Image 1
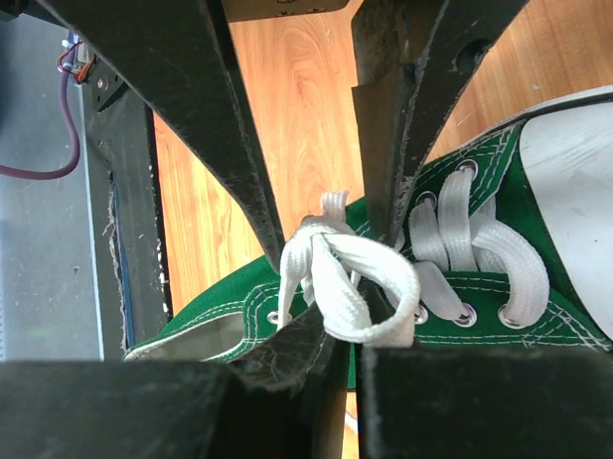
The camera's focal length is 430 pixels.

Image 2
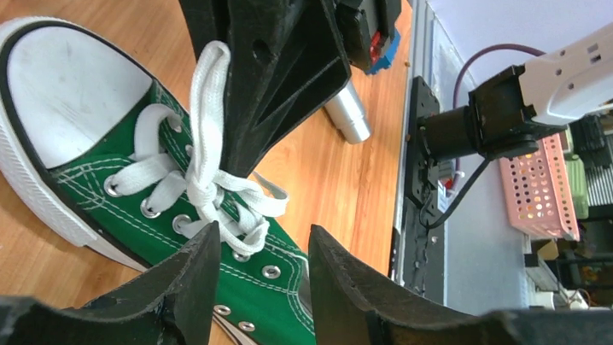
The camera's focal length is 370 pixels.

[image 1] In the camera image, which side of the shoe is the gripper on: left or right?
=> Left
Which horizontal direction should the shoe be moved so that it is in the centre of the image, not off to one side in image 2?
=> Right
